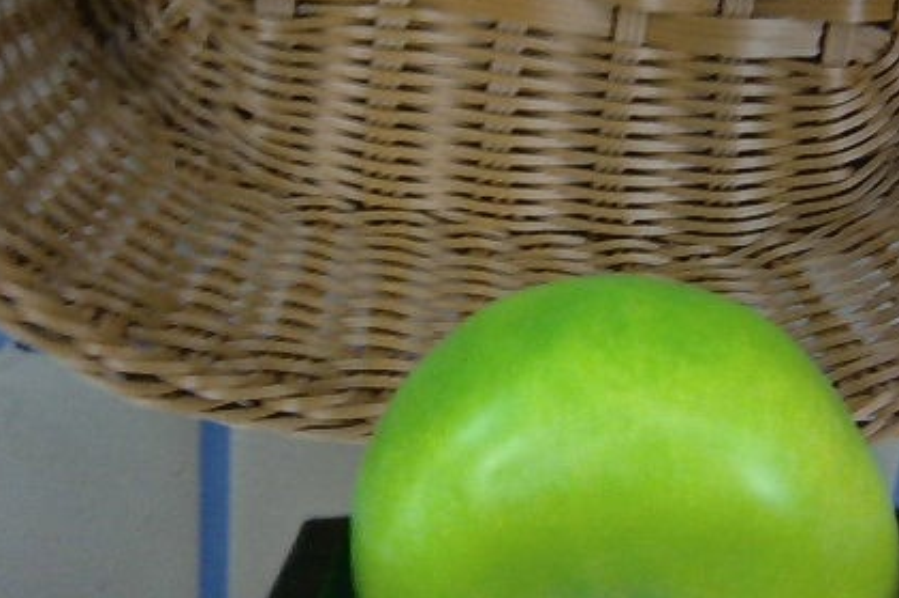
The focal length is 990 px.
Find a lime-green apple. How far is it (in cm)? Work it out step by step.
Pixel: (624, 500)
Opposite edges: (357, 489), (887, 489)
Span in pixels = 887 - 357 = 530 px
True span ~ 7.5 cm
Depth = focal length * true span / span in pixels = 990 * 7.5 / 530 = 14.0 cm
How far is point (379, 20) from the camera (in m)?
0.277
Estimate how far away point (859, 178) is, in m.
0.310
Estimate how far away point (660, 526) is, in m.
0.130
